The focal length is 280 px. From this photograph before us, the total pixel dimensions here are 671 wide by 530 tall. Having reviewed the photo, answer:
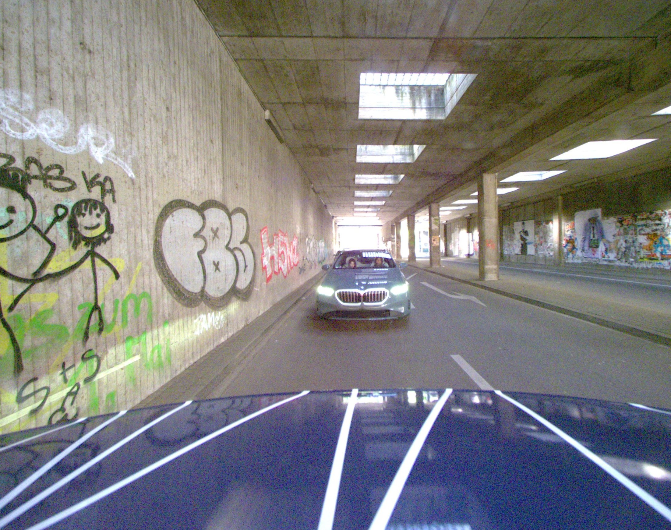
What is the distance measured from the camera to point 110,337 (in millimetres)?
2607

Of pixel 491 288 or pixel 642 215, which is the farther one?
pixel 642 215

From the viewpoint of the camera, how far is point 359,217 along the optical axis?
33.3m

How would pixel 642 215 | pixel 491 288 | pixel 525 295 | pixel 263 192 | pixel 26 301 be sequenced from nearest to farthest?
pixel 26 301, pixel 263 192, pixel 525 295, pixel 491 288, pixel 642 215

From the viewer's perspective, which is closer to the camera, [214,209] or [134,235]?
[134,235]

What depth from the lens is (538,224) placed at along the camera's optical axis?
1876cm

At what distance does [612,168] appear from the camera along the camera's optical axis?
1137cm

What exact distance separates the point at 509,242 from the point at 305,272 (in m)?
19.3

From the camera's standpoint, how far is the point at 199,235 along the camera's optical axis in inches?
157

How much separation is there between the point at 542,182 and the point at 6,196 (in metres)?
18.3

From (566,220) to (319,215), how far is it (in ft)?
51.0

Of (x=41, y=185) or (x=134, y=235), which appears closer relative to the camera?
(x=41, y=185)

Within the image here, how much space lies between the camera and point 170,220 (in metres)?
3.39

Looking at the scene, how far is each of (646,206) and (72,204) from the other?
18.7 metres

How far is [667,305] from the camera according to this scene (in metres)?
6.51

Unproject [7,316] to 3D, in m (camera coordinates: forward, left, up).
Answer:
(1.90, 2.02, -0.31)

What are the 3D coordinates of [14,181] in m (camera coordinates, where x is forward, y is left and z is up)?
(1.90, 2.03, 0.53)

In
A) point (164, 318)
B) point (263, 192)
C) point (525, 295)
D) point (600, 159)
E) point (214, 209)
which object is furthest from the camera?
point (600, 159)

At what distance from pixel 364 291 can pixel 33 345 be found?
13.5ft

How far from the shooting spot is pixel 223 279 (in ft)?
15.4

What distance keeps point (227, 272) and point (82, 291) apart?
245 centimetres

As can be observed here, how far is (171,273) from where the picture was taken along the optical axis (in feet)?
11.2

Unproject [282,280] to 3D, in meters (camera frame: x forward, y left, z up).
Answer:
(8.47, 1.56, -0.46)
